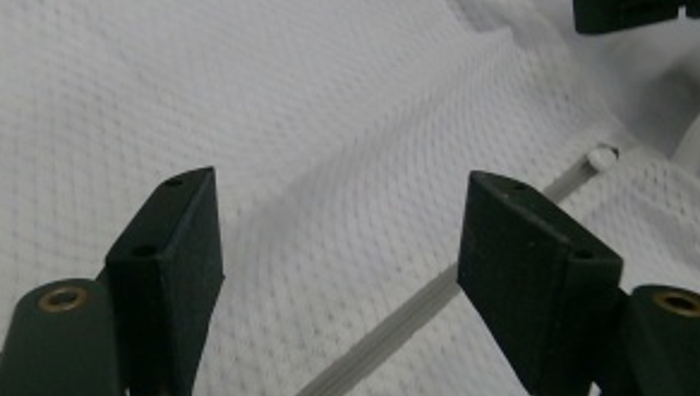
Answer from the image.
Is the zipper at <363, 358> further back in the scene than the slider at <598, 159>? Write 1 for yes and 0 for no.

0

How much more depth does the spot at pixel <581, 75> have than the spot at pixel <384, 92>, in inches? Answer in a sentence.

The spot at pixel <581, 75> sits 1.7 inches further back.

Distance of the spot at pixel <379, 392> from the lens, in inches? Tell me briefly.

6.8 inches, roughly.

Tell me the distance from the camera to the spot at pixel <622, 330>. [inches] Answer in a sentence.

Its depth is about 3.1 inches.

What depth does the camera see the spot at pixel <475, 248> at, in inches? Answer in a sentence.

The depth is 4.5 inches.

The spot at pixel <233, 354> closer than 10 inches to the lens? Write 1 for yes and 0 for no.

1

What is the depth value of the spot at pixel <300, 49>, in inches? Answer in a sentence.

Its depth is about 9.6 inches.

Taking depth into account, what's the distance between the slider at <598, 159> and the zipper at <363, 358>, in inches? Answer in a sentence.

I get 5.7 inches.

